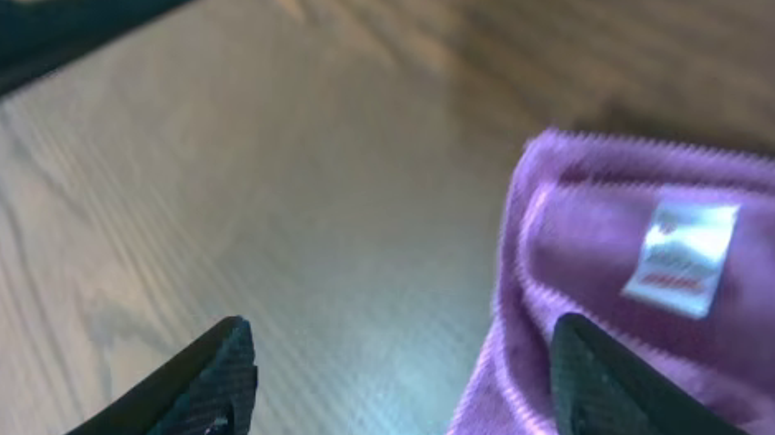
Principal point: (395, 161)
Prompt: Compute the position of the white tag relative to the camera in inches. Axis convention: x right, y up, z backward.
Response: (3.2, -1.4, -6.1)

